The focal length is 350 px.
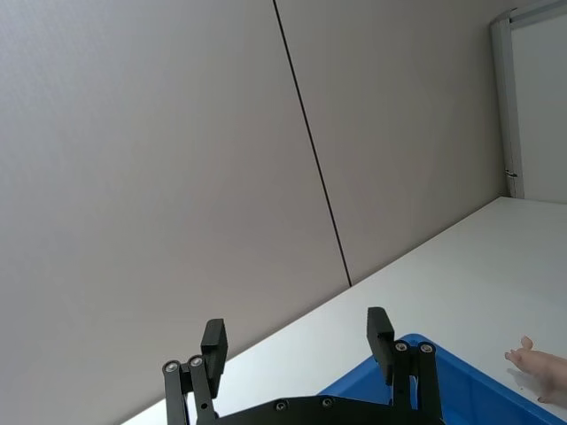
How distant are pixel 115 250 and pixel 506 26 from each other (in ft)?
2.418

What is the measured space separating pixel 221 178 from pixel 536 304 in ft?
1.453

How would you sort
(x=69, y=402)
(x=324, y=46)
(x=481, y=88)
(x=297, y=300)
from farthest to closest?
(x=481, y=88) > (x=297, y=300) > (x=324, y=46) > (x=69, y=402)

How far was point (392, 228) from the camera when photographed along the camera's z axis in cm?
63.4

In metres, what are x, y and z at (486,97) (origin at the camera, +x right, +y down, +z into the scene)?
(0.401, -0.218, 0.688)

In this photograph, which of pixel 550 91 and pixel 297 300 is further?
pixel 550 91

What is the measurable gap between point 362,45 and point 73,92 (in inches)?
16.25

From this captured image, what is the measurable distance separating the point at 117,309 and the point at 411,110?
1.812 feet

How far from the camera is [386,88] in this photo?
579 mm

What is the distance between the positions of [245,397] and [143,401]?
5.67 inches

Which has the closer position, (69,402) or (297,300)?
(69,402)

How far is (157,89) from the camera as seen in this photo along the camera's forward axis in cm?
42.5

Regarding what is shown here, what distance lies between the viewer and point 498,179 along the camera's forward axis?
744 millimetres

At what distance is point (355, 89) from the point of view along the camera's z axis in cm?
55.4

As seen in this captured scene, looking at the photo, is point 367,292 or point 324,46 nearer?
point 324,46

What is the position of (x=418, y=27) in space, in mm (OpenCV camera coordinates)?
(227, -304, 587)

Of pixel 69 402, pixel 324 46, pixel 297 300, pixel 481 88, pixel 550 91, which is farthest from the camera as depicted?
pixel 481 88

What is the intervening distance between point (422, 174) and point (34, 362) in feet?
2.099

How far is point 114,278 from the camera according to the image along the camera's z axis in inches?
16.81

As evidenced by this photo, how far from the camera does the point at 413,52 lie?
59.0cm

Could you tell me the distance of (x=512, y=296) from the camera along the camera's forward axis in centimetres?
47.1

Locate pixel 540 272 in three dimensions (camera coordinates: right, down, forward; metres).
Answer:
(0.369, 0.094, 0.498)

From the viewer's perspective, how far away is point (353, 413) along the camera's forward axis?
0.118 meters
